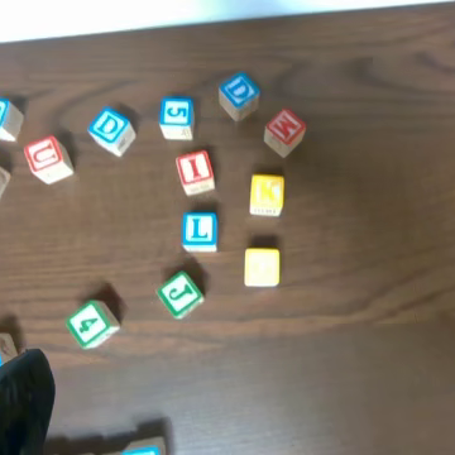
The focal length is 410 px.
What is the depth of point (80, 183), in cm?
41.2
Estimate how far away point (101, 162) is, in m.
0.419
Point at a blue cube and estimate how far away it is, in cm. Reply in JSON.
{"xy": [199, 223], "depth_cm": 37.4}
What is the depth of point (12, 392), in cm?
7.6
